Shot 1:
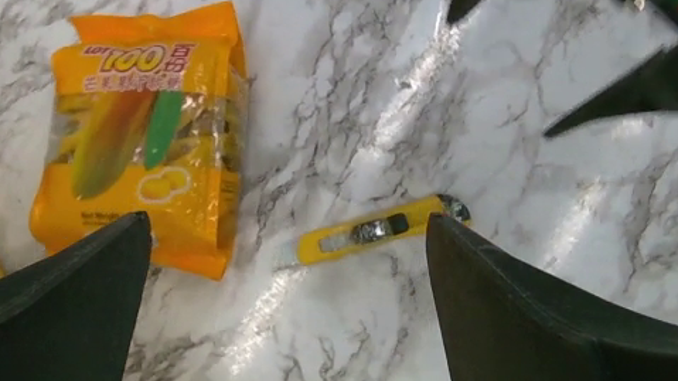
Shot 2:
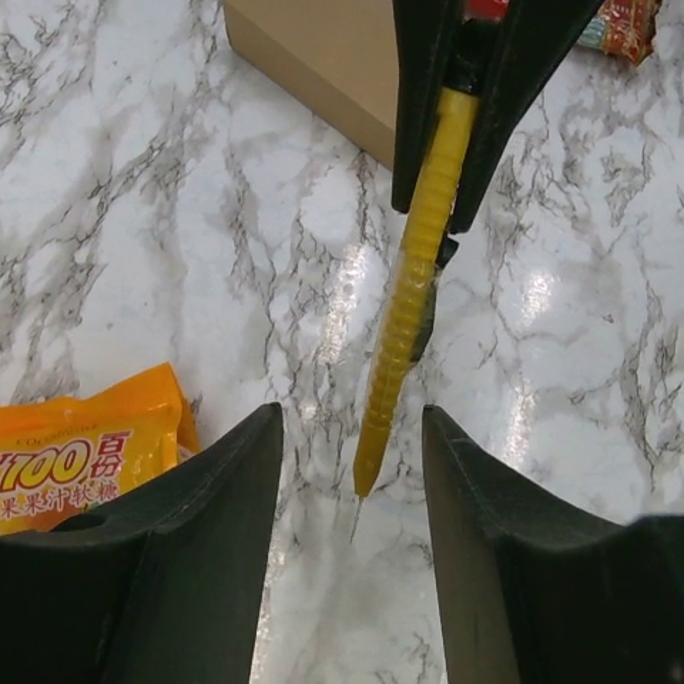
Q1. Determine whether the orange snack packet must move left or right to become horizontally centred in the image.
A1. right

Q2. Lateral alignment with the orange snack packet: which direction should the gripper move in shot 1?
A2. left

